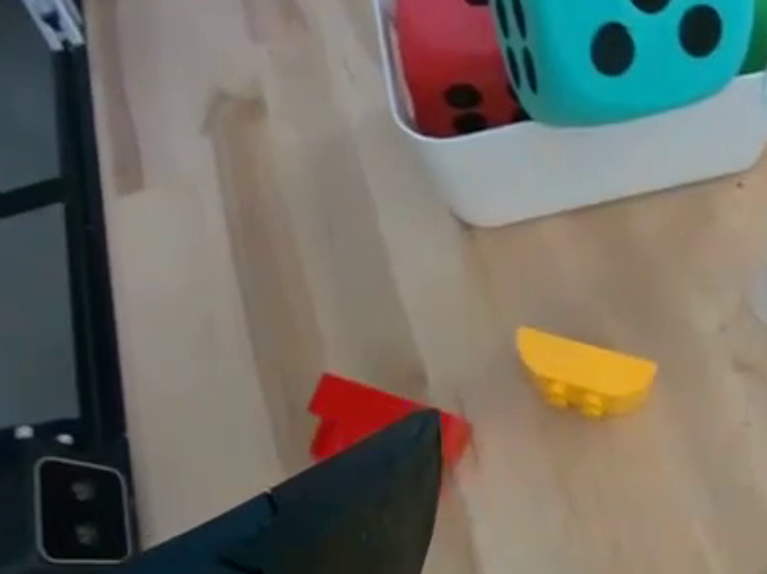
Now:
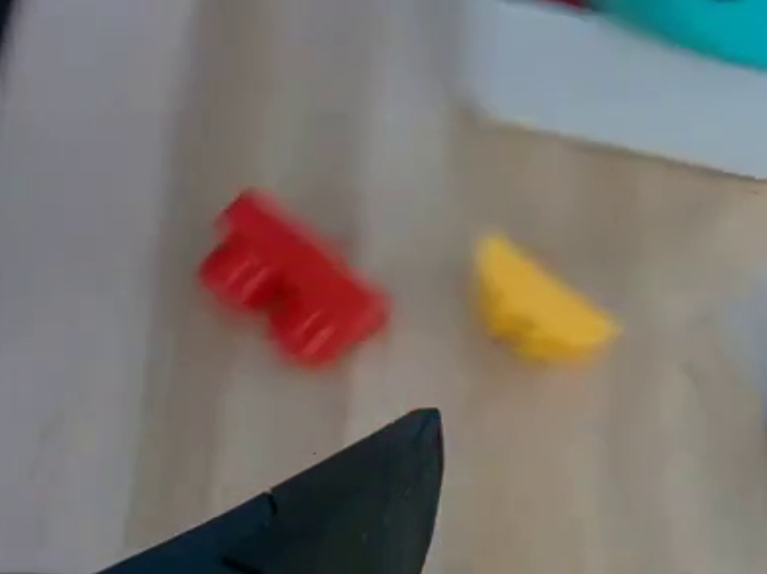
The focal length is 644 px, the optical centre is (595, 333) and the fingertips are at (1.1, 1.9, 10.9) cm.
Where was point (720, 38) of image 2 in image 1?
[633, 100]
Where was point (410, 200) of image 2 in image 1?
[451, 326]
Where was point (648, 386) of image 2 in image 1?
[707, 398]
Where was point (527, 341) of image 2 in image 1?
[586, 405]
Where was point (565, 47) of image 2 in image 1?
[516, 154]
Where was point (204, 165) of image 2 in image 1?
[284, 362]
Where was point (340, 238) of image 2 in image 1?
[408, 383]
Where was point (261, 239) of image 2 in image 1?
[347, 412]
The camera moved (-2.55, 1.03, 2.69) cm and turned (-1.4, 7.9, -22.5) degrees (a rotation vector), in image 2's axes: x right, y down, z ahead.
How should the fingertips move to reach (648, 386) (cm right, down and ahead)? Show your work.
In image 1: (707, 398)
Lens distortion: small
With the camera's turn undone = (707, 398) rotated by (1.4, -7.9, 22.5) degrees = (589, 402)
Shift in x = 589 - 648 = -59 px
Pixels from centre = 589 - 595 = -6 px
Depth = (focal length * move right - pixels from centre * move ahead) / shift = (644 * (-2.55) - (-6) * 2.69) / (-59) = (-1642.2 - (-16.14)) / (-59) = -1626.06 / (-59) = 27.6 cm
Right of the camera = (x - centre x) * depth / focal length = (648 - 595) * 27.6 / 644 = 2.3 cm
Down from the camera = (y - centre y) * depth / focal length = (386 - 333) * 27.6 / 644 = 2.3 cm
Offset = (right, down, depth) - fingertips = (2.3, 2.3, 27.6) - (1.1, 1.9, 10.9) = (1.2, 0.4, 16.7) cm
Would closing now pinch that exact spot? no
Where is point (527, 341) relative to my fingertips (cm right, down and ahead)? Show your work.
In image 1: (586, 405)
Lens distortion: small
With the camera's turn undone = (586, 405) rotated by (1.4, -7.9, 22.5) degrees = (475, 364)
Shift in x = 475 - 527 = -52 px
Pixels from centre = 475 - 595 = -120 px
Depth = (focal length * move right - pixels from centre * move ahead) / shift = (644 * (-2.55) - (-120) * 2.69) / (-52) = (-1642.2 - (-322.8)) / (-52) = -1319.4 / (-52) = 25.4 cm
Right of the camera = (x - centre x) * depth / focal length = (527 - 595) * 25.4 / 644 = -2.7 cm
Down from the camera = (y - centre y) * depth / focal length = (341 - 333) * 25.4 / 644 = 0.3 cm
Offset = (right, down, depth) - fingertips = (-2.7, 0.3, 25.4) - (1.1, 1.9, 10.9) = (-3.8, -1.6, 14.5) cm
Would closing now pinch that exact spot? no
